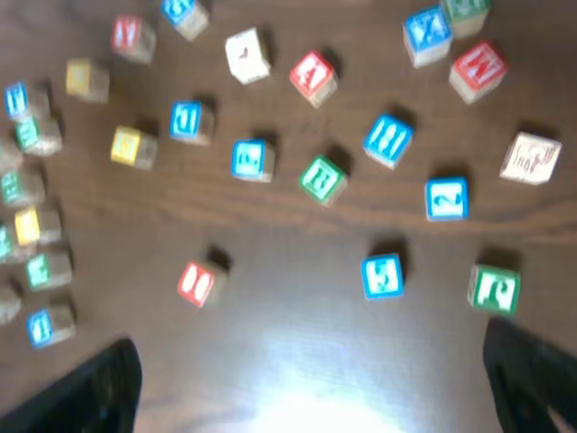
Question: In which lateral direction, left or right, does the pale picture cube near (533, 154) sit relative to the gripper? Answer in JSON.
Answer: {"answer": "right"}

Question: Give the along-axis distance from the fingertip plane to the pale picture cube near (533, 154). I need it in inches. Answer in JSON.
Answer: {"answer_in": 8.4}

